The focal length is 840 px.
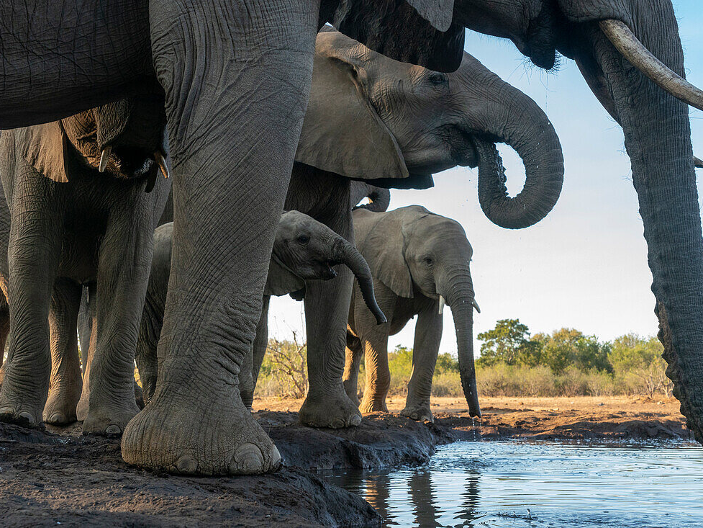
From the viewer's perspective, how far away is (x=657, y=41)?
343 centimetres

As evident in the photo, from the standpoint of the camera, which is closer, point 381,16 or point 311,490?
point 311,490

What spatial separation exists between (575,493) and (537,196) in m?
1.60

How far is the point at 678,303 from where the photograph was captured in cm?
289

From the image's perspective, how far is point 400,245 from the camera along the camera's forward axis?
345 inches

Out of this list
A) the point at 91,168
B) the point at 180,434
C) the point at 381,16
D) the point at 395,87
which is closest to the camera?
the point at 180,434

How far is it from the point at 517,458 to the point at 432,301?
3.39m

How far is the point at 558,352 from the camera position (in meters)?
22.9

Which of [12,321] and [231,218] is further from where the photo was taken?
[12,321]

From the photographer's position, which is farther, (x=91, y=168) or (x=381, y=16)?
(x=91, y=168)

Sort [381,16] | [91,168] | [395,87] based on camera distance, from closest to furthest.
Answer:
[381,16], [91,168], [395,87]

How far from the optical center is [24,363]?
4.08 meters

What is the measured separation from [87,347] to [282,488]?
17.8ft

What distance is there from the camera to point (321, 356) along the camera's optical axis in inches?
221

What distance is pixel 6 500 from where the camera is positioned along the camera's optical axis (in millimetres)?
2009

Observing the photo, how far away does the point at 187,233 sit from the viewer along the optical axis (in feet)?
9.30

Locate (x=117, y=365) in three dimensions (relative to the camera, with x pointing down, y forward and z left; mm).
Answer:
(516, 4251, 1190)

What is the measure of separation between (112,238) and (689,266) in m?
2.78

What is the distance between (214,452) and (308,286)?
3121 mm

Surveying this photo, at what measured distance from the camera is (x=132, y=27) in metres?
3.08

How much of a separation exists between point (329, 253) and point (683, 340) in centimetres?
259

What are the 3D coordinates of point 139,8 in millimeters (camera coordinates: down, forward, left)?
(-944, 3087, 782)

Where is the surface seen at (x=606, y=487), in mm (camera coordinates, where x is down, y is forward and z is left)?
(1088, 4089, -1243)
